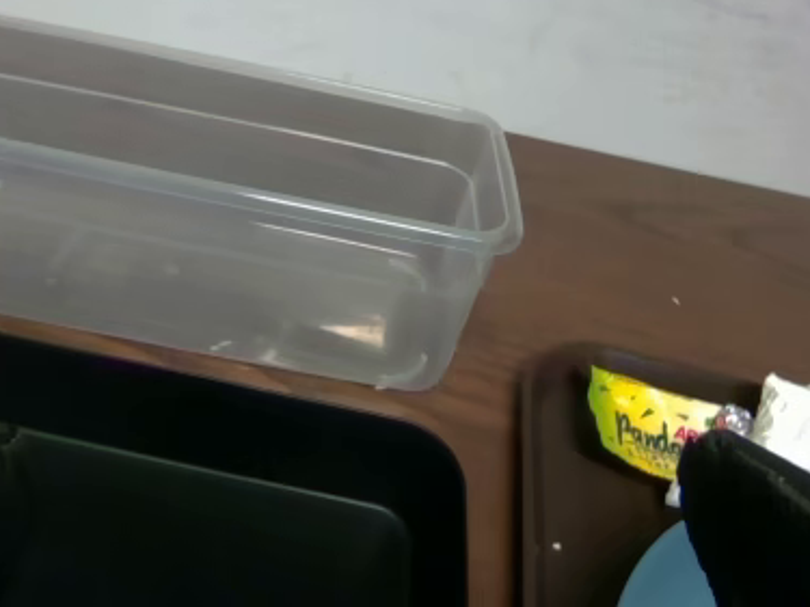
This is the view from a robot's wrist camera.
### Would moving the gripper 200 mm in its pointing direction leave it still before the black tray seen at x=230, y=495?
no

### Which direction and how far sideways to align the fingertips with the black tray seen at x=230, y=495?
0.048 m to the left

